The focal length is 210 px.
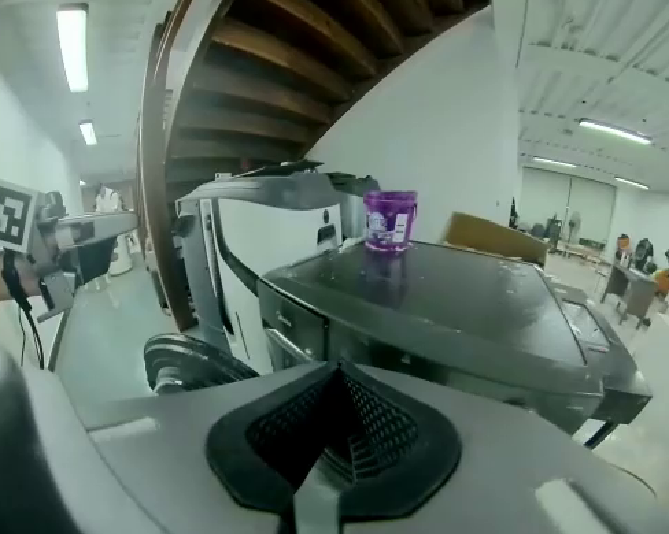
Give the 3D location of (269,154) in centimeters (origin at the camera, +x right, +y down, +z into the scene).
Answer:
(-60.0, -102.8, 170.6)

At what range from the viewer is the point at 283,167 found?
0.71 metres

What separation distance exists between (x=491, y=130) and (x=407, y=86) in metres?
0.68

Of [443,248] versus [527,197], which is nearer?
[443,248]

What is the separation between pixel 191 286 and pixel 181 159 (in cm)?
106.8

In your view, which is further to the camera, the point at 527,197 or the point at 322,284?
the point at 527,197

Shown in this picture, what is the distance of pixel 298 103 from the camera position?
4.156ft

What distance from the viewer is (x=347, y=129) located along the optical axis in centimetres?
154.6

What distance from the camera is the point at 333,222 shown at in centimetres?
85.1

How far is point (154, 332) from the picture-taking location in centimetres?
140.7

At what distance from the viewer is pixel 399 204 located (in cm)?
53.4

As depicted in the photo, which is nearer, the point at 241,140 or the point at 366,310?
the point at 366,310

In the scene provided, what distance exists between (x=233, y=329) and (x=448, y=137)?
173.2cm

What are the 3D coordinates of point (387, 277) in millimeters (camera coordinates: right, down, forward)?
(109, 21, 417)

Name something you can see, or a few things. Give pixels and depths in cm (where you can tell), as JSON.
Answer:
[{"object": "machine", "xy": [451, 311], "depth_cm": 29.0}, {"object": "open door", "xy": [184, 363]}]

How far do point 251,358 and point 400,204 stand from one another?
2.700ft

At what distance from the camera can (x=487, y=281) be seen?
1.275 feet

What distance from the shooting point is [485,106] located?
979mm
